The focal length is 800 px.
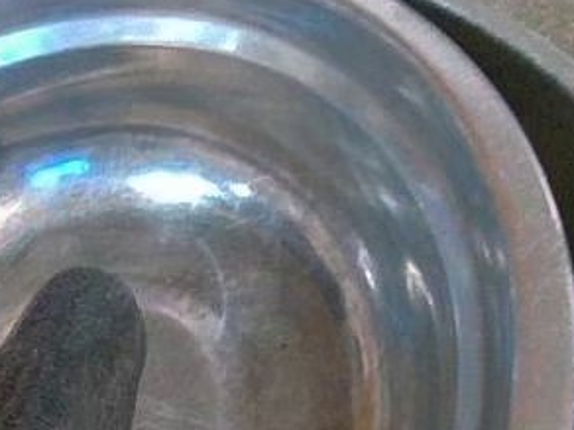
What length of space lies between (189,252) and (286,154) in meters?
0.027

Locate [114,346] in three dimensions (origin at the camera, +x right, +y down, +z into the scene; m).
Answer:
(-0.019, 0.014, 0.085)

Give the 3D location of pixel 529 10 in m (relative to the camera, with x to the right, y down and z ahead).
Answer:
(0.055, -0.047, 0.185)

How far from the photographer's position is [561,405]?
0.240ft

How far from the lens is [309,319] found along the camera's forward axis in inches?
5.07

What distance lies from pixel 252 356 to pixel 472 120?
5.6 centimetres

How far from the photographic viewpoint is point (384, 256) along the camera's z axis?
0.382 feet

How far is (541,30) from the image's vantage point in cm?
18.1

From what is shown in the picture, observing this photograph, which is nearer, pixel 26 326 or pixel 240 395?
pixel 26 326

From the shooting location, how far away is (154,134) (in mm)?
142

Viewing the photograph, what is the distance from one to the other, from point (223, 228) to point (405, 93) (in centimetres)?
4.6

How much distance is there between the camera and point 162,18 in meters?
0.131

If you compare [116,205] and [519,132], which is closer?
[519,132]

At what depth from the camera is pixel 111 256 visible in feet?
0.481

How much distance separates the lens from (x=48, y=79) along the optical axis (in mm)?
140

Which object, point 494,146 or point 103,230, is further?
point 103,230

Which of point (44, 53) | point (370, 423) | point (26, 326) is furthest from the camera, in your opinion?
point (44, 53)

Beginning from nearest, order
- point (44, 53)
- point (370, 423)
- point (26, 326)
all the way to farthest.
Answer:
point (26, 326), point (370, 423), point (44, 53)

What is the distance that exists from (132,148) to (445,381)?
7.5 centimetres

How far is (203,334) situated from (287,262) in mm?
20

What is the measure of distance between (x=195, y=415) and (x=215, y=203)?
37mm

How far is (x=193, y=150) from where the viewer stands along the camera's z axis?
5.52 inches

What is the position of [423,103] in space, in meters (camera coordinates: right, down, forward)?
(0.018, -0.015, 0.105)
